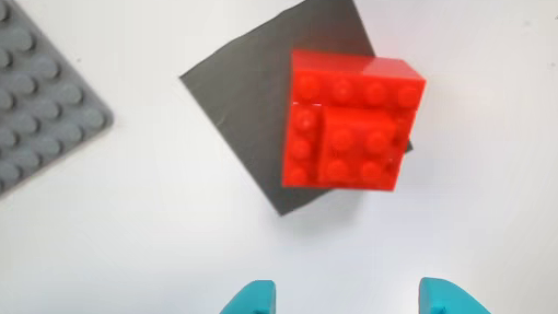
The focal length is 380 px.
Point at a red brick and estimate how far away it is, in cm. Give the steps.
Position in the image: (351, 119)
Opposite edges: (287, 118), (412, 127)
Span in pixels = √((412 − 287)² + (127 − 118)²) = 125 px
Physical span ≈ 2.9 cm
Depth = focal length × physical span ÷ span in pixels = 380 × 2.9 ÷ 125 = 8.8 cm
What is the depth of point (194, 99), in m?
0.10
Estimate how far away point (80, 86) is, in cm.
9.5
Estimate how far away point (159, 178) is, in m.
0.11
